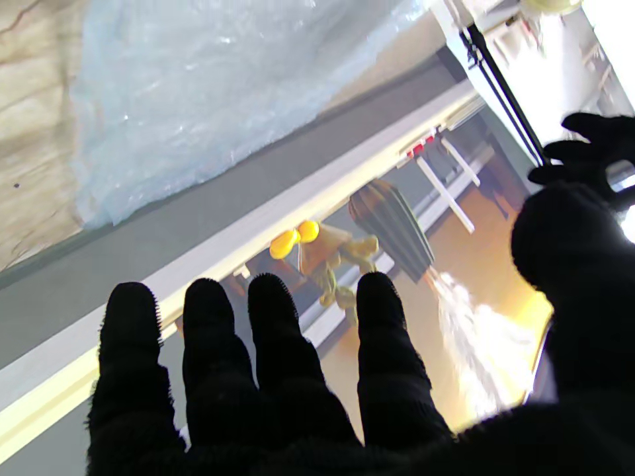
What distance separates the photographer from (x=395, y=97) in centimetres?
78.7

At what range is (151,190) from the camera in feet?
1.31

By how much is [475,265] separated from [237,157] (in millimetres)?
506

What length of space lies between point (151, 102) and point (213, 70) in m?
0.04

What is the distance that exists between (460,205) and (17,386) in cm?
75.7

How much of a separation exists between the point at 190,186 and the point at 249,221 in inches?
3.59

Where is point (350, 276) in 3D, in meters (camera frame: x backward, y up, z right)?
(-0.552, -0.058, 0.050)

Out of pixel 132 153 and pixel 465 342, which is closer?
pixel 132 153

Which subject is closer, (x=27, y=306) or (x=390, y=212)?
(x=27, y=306)

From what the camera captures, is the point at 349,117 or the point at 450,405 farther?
the point at 349,117

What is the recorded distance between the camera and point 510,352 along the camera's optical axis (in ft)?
2.28

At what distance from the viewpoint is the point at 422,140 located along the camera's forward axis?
77.9 centimetres

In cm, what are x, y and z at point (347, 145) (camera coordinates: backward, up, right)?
(-65.8, 16.9, 5.4)

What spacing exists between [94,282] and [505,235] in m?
0.79

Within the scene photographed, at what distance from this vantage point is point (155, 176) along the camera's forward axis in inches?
14.16

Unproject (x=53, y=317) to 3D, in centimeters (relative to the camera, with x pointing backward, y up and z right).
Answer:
(-35.4, -8.1, -26.8)

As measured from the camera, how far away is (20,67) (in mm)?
124

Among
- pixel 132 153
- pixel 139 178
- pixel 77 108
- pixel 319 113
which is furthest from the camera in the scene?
pixel 319 113

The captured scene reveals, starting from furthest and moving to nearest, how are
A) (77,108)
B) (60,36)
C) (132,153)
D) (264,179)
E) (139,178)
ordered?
(264,179) > (139,178) > (132,153) > (77,108) > (60,36)

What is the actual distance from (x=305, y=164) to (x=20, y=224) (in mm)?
404

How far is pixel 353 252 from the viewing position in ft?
1.87

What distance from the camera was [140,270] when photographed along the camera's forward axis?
0.41 metres

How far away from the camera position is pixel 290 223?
53.4cm
